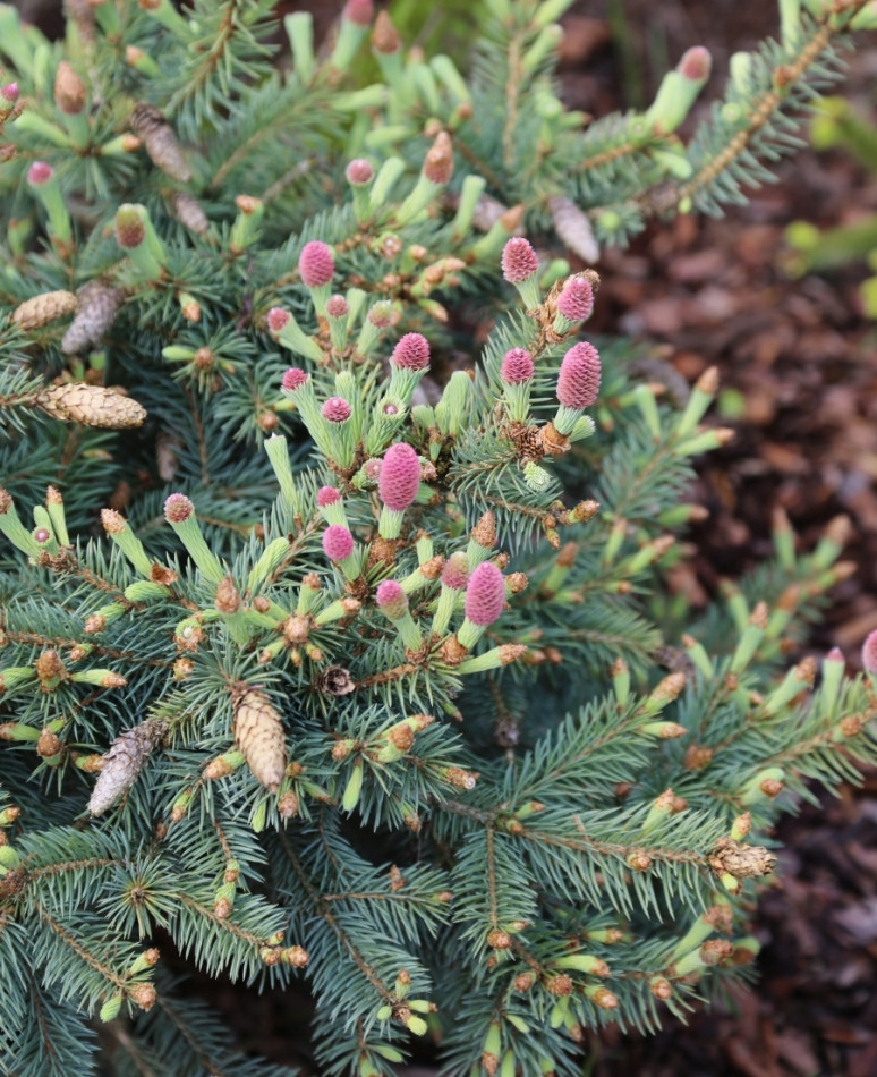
What's the dry brown cone near (91, 406)'s width? 0.7 inches
What's the length of the vector from the dry brown cone near (91, 406) to the pink immature cone near (485, 594)? 8.1 inches
would the pink immature cone near (485, 594) be more than 1 inch across
(Y/N) N
In the real world which is larger: the pink immature cone near (485, 594) or the dry brown cone near (91, 406)? the dry brown cone
